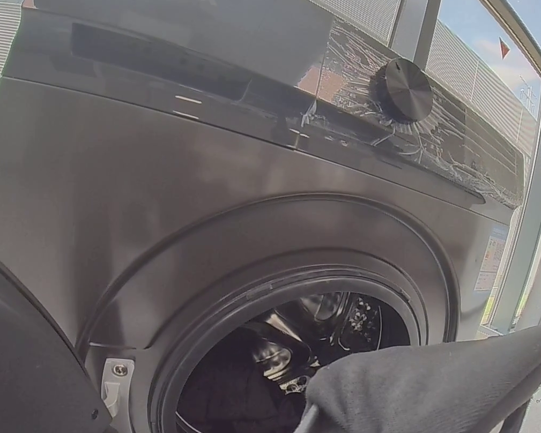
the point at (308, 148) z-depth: 20.2 cm
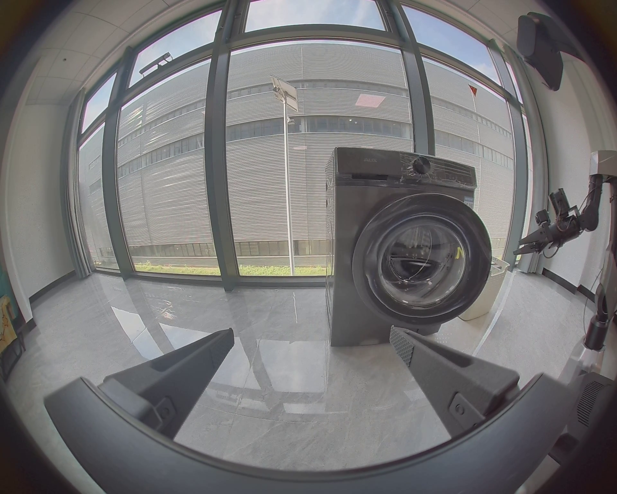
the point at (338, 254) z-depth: 56.1 cm
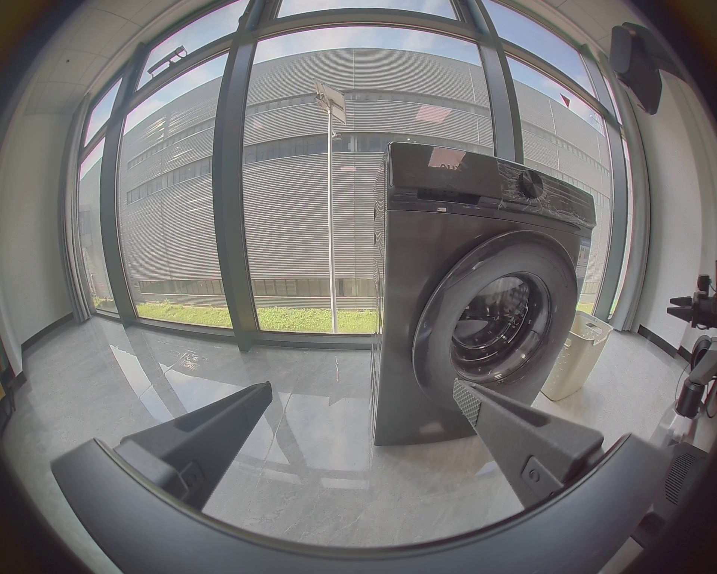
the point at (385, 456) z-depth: 49.9 cm
